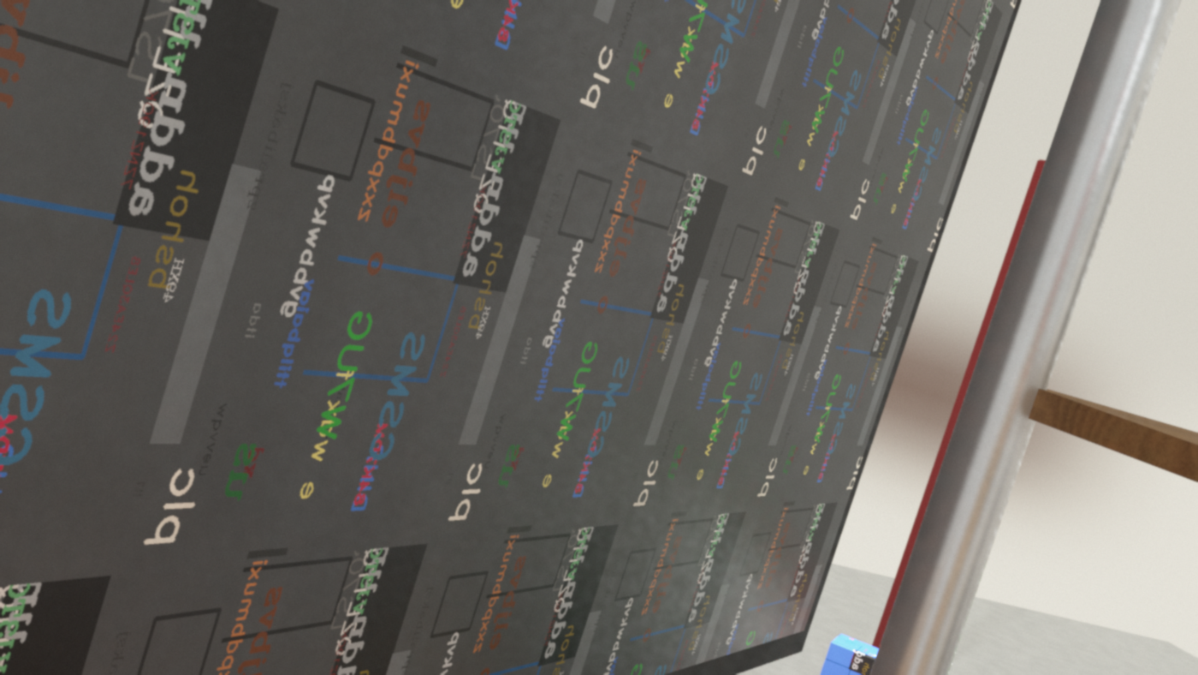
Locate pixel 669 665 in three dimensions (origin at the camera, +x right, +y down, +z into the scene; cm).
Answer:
(2.5, 11.5, 55.9)

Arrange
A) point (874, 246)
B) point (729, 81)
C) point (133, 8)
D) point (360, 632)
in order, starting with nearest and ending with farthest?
point (133, 8) < point (360, 632) < point (729, 81) < point (874, 246)

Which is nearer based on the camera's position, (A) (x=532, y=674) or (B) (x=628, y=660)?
(A) (x=532, y=674)

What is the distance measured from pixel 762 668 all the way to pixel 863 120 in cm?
370.0

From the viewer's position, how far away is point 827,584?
547.7 centimetres

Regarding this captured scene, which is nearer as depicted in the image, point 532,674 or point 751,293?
point 532,674

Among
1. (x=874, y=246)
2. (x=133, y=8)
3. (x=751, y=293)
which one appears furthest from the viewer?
(x=874, y=246)

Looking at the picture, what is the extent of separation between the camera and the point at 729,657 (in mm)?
615

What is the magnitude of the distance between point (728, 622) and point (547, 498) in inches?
7.39

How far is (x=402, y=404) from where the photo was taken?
357mm

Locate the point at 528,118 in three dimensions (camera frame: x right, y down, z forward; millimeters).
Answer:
(-16, -50, 364)

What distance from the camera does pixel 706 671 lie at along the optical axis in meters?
0.60

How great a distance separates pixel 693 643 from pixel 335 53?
1.085ft

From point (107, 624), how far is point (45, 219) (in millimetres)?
84

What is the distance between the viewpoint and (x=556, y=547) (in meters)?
0.45

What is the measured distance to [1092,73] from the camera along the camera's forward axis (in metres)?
0.41

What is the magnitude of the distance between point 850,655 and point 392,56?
0.65 m

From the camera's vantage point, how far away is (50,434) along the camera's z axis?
0.27 metres

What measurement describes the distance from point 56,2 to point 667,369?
265 mm

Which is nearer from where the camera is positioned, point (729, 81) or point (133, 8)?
point (133, 8)

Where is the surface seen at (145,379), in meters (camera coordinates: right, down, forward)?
(-0.080, 0.008, 0.282)

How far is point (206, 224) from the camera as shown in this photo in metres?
0.28

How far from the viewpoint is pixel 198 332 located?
0.951ft
